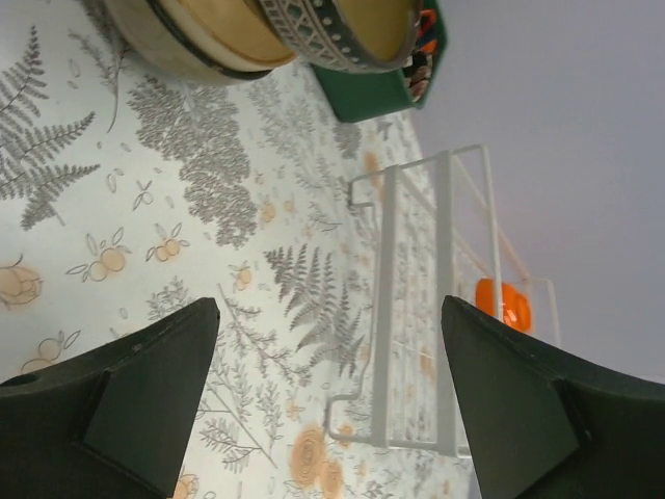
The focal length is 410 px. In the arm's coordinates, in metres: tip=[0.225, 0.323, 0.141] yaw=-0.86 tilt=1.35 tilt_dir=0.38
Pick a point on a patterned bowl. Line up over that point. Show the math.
Patterned bowl: at (340, 35)
Going straight down, the gripper lands at: (138, 329)
Error right in the image ≈ -0.017 m (measured parallel to the ground, though from here the point appears right of the landing spot)
Error up in the image ≈ 0.101 m
Image right, in the arm's axes = (cos(yaw), sin(yaw)) = (cos(-0.86), sin(-0.86)) = (0.652, -0.758)
Image up, in the arm's axes = (-sin(yaw), cos(yaw)) = (0.758, 0.652)
Move = error right · image right + error up · image up = -0.017 · (0.652, -0.758) + 0.101 · (0.758, 0.652) = (0.065, 0.079) m
Target = tip + move = (0.225, 0.323) + (0.065, 0.079) = (0.290, 0.402) m
Length of the move = √(0.065² + 0.079²) = 0.102 m
Lined up already (within 0.02 m)? 0.102 ≥ 0.02, so no
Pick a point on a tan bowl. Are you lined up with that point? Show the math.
Tan bowl: at (227, 30)
Going straight down, the gripper lands at: (138, 329)
Error right in the image ≈ -0.027 m (measured parallel to the ground, though from here the point appears right of the landing spot)
Error up in the image ≈ 0.130 m
Image right, in the arm's axes = (cos(yaw), sin(yaw)) = (cos(-0.86), sin(-0.86)) = (0.652, -0.758)
Image up, in the arm's axes = (-sin(yaw), cos(yaw)) = (0.758, 0.652)
Move = error right · image right + error up · image up = -0.027 · (0.652, -0.758) + 0.130 · (0.758, 0.652) = (0.081, 0.105) m
Target = tip + move = (0.225, 0.323) + (0.081, 0.105) = (0.306, 0.428) m
Length of the move = √(0.081² + 0.105²) = 0.133 m
Lined up (within 0.02 m)? 0.133 ≥ 0.02, so no
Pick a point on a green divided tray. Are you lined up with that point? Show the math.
Green divided tray: at (358, 98)
Going straight down, the gripper lands at: (138, 329)
Error right in the image ≈ 0.166 m
Error up in the image ≈ 0.239 m
Image right, in the arm's axes = (cos(yaw), sin(yaw)) = (cos(-0.86), sin(-0.86)) = (0.652, -0.758)
Image up, in the arm's axes = (-sin(yaw), cos(yaw)) = (0.758, 0.652)
Move = error right · image right + error up · image up = 0.166 · (0.652, -0.758) + 0.239 · (0.758, 0.652) = (0.289, 0.030) m
Target = tip + move = (0.225, 0.323) + (0.289, 0.030) = (0.514, 0.353) m
Length of the move = √(0.289² + 0.030²) = 0.291 m
Lined up (within 0.02 m)? 0.291 ≥ 0.02, so no
